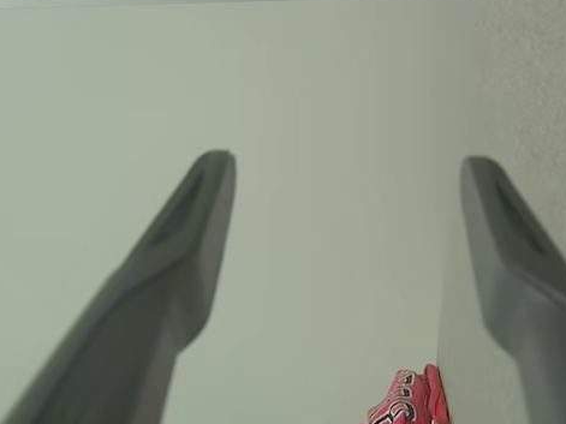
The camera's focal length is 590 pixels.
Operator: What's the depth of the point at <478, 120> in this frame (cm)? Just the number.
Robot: 39.0
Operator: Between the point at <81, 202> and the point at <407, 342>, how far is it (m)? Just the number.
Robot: 0.645
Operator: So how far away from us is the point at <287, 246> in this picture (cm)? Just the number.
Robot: 99.6
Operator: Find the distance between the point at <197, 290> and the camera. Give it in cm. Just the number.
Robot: 9.0
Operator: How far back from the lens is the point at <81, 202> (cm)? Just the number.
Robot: 95.2
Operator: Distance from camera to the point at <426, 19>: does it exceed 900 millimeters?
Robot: nope
